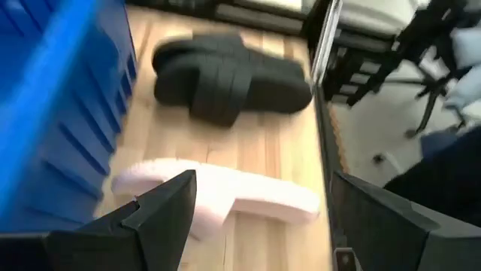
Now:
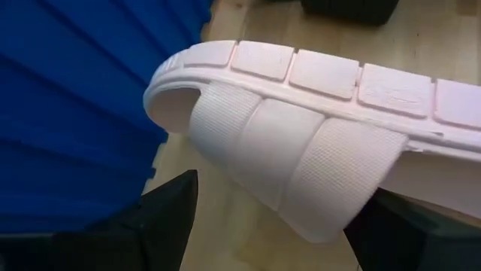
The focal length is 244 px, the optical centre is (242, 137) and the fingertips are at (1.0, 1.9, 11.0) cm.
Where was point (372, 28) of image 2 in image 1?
[226, 128]
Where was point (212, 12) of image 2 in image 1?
[128, 107]
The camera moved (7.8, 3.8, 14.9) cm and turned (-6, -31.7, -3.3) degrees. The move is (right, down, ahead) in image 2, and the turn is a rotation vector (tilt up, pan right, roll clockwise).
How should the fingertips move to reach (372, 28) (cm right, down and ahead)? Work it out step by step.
Match in image 1: (226, 128)
Lens distortion: small
With the camera's turn undone = (226, 128) rotated by (6, 31.7, 3.3) degrees = (374, 102)
Disparity in y = 102 - 28 = 74 px
Pixels from centre = 102 - 137 = -35 px
Depth = (focal length × move down - pixels from centre × move ahead) / disparity = (244 × 3.8 - (-35) × 14.9) / 74 = (927.2 - (-521.5)) / 74 = 1448.7 / 74 = 19.6 cm
Right of the camera = (x - centre x) × depth / focal length = (372 - 242) × 19.6 / 244 = 10.4 cm
Down from the camera = (y - centre y) × depth / focal length = (28 - 137) × 19.6 / 244 = -8.8 cm
Offset = (right, down, depth) - fingertips = (10.4, -8.8, 19.6) - (1.0, 1.9, 11.0) = (9.4, -10.7, 8.6) cm
Between the fingers? no
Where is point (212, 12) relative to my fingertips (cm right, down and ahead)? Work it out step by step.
Match in image 1: (128, 107)
Lens distortion: small
With the camera's turn undone = (128, 107) rotated by (6, 31.7, 3.3) degrees = (272, 82)
Disparity in y = 82 - 12 = 70 px
Pixels from centre = 82 - 137 = -55 px
Depth = (focal length × move down - pixels from centre × move ahead) / disparity = (244 × 3.8 - (-55) × 14.9) / 70 = (927.2 - (-819.5)) / 70 = 1746.7 / 70 = 25.0 cm
Right of the camera = (x - centre x) × depth / focal length = (212 - 242) × 25.0 / 244 = -3.1 cm
Down from the camera = (y - centre y) × depth / focal length = (12 - 137) × 25.0 / 244 = -12.8 cm
Offset = (right, down, depth) - fingertips = (-3.1, -12.8, 25.0) - (1.0, 1.9, 11.0) = (-4.1, -14.7, 14.0) cm
Between the fingers? no
